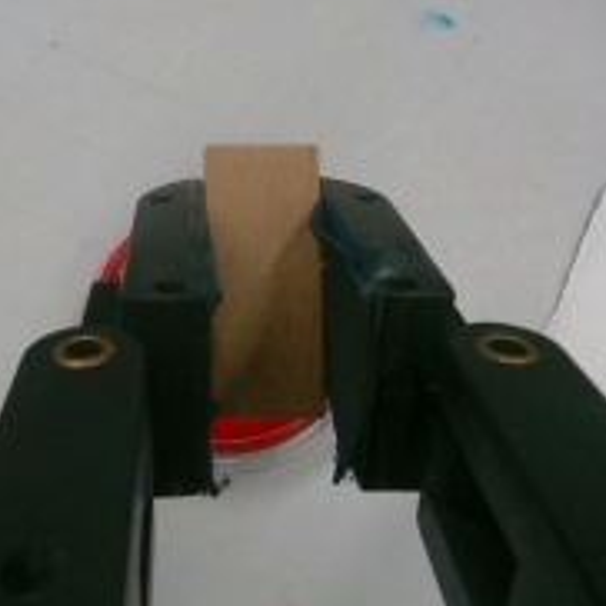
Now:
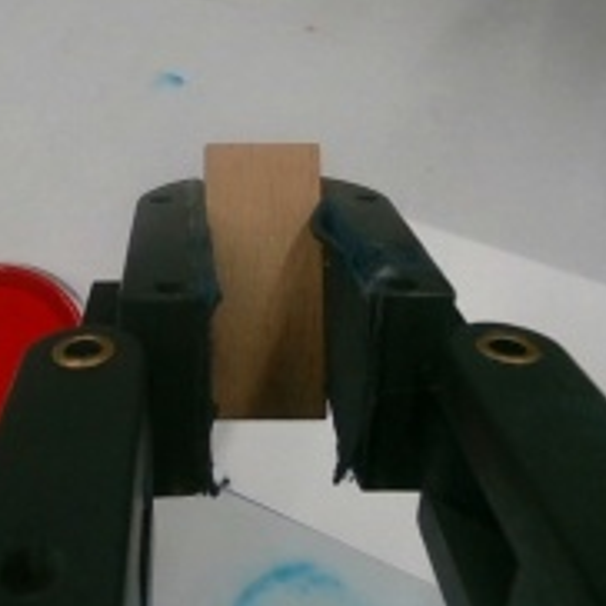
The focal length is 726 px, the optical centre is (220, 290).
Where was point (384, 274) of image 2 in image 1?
on the gripper
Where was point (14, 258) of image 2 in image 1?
hidden
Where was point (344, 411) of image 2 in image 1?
on the gripper
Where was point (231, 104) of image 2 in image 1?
[509, 56]
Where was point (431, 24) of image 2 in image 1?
out of view
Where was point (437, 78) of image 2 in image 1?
out of view
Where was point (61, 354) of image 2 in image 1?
on the gripper
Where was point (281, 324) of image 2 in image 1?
moved
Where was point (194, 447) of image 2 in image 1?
on the gripper
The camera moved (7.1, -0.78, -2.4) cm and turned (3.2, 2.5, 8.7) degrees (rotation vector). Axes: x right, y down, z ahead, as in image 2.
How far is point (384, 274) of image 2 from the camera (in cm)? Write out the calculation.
Same point in image 1: it moves with the camera, so can't triangulate
Depth by eye: about 8.4 cm
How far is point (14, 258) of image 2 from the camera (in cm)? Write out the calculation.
Same point in image 1: hidden, so can't triangulate
Depth by eye: about 25.7 cm
